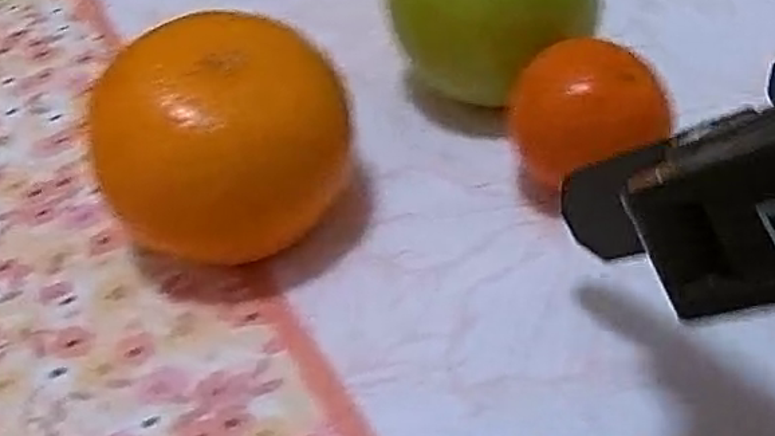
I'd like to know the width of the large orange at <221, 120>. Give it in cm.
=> 5.4cm
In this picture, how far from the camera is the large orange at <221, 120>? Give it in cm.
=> 19.1cm
